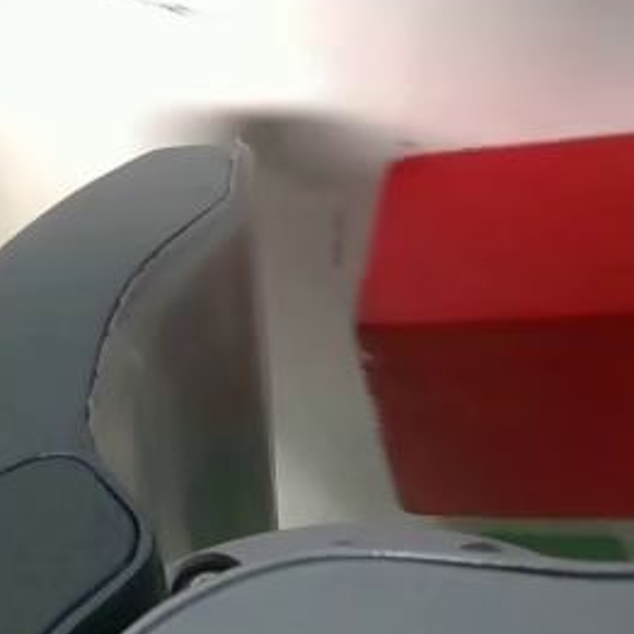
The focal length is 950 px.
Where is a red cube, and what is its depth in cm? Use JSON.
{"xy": [521, 313], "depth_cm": 11.4}
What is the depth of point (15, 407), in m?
0.081
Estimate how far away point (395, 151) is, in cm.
15.0
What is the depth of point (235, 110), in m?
0.152
